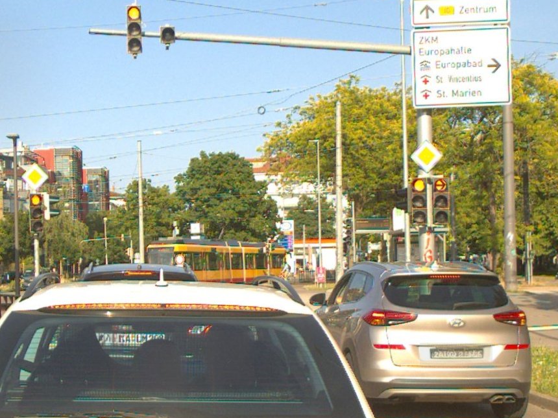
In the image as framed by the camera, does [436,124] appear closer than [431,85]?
No

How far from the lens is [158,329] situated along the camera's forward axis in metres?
3.65

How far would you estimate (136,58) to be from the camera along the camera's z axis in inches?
750

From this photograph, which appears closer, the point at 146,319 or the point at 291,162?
the point at 146,319

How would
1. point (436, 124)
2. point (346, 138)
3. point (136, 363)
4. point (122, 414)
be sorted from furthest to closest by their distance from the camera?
1. point (346, 138)
2. point (436, 124)
3. point (136, 363)
4. point (122, 414)

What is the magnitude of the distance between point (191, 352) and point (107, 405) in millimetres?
741

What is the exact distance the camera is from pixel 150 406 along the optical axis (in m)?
3.23

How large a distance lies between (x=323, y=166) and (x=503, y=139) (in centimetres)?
2809

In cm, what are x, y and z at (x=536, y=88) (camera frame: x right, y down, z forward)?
(1211, -541, 5175)

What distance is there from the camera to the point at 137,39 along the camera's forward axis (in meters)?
18.9

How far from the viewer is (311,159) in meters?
69.4

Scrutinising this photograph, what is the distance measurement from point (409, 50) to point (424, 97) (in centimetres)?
89

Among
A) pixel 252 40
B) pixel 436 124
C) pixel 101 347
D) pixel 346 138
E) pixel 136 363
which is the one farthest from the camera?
pixel 346 138

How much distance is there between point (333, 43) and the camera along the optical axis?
19667mm

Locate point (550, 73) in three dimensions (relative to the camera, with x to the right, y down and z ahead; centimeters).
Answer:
(1326, -633, 5389)

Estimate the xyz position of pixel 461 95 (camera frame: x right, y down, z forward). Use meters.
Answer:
(3.27, -1.94, 19.61)

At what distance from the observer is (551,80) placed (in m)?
54.5

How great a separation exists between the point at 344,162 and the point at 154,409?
223ft

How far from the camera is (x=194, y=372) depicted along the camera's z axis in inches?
131

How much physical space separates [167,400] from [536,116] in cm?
4978

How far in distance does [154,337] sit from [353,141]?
214 ft

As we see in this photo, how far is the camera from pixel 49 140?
22.5 metres

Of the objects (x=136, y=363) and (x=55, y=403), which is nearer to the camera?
(x=55, y=403)
